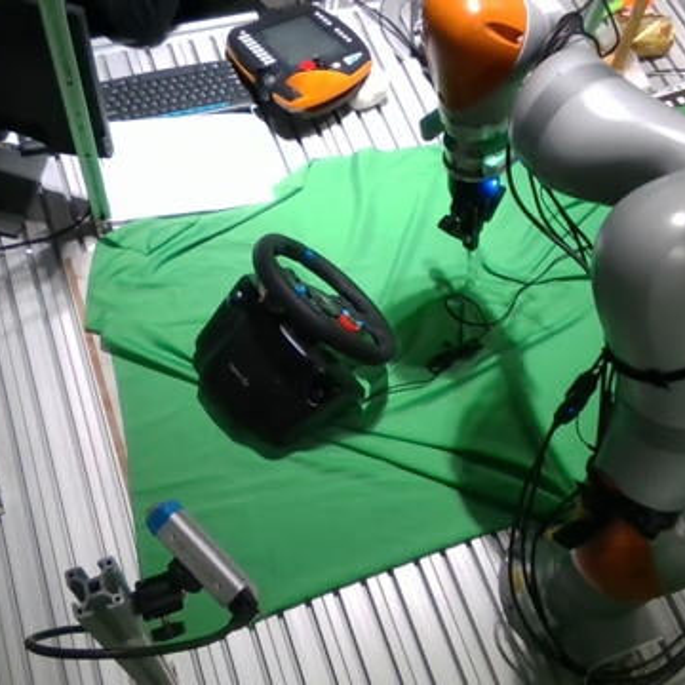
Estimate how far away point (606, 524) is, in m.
0.943
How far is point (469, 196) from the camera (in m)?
1.218
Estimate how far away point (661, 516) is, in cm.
91.2
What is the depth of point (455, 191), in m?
1.227
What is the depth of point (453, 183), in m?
1.220
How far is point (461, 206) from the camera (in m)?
1.239
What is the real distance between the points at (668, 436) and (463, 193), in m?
0.485
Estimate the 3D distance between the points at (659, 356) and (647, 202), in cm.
14.5
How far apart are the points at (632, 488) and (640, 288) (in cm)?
25.7
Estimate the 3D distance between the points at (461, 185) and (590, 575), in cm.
55.0
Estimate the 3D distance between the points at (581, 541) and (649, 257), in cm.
36.7
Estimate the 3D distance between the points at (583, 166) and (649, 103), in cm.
8.8
